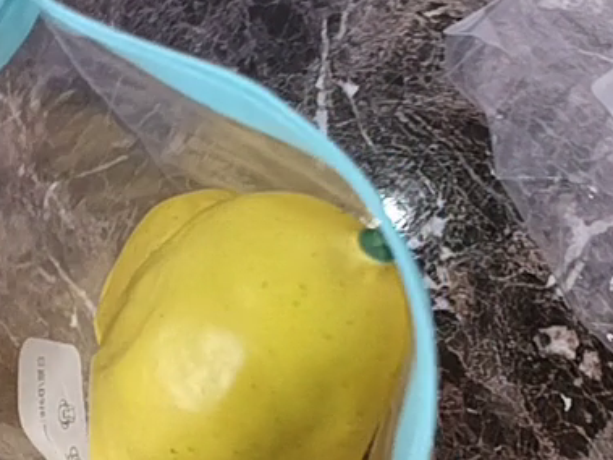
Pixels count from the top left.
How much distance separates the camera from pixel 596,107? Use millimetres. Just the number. 202
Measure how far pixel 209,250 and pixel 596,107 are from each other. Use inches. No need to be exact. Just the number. 7
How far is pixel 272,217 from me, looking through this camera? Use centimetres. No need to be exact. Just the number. 9
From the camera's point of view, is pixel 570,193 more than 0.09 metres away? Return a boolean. true
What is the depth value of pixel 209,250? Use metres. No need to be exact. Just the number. 0.09
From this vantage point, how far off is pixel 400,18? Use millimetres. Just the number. 251
